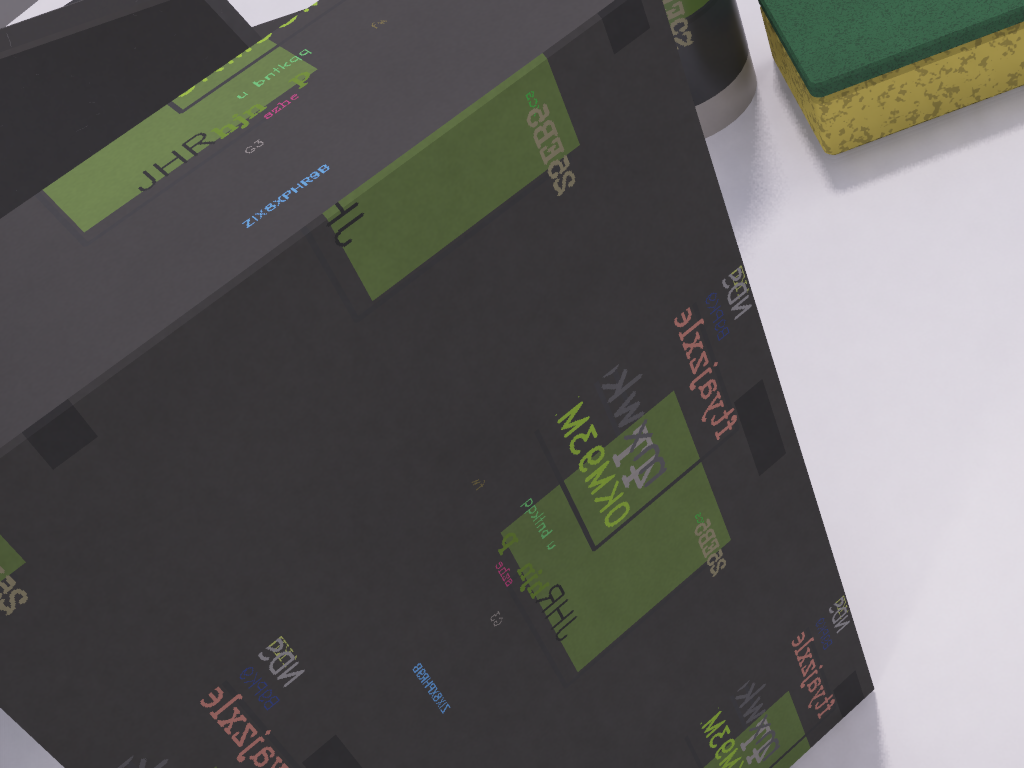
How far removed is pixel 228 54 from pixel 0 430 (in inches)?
6.99

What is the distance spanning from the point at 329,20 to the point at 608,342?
73 millimetres

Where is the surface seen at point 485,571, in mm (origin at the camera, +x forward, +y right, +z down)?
(267, -5, 34)

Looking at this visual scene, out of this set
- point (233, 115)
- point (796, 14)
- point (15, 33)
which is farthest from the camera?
point (796, 14)

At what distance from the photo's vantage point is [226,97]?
0.247 m

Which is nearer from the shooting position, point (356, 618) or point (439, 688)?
point (356, 618)

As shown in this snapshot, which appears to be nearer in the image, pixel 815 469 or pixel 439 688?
pixel 439 688

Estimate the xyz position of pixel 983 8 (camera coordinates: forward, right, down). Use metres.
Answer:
(0.489, 0.156, -0.124)

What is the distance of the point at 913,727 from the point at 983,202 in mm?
190

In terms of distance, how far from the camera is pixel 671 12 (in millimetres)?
508

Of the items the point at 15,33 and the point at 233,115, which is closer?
the point at 233,115

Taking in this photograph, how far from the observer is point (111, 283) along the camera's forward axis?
22.0 centimetres

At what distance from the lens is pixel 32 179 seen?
398 millimetres

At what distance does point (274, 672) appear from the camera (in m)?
0.248

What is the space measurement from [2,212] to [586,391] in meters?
0.222

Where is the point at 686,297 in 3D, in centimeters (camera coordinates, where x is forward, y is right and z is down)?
(26.5, 3.1, -1.6)

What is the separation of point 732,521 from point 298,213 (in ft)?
0.417

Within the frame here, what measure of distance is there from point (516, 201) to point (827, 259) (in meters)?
0.267

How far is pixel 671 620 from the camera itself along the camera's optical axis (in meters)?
0.306

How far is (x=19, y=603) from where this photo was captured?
213 millimetres

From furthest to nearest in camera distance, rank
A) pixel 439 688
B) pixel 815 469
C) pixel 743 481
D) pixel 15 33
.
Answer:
pixel 815 469
pixel 15 33
pixel 743 481
pixel 439 688

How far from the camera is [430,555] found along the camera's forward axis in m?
0.257

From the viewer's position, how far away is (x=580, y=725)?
30.4 centimetres
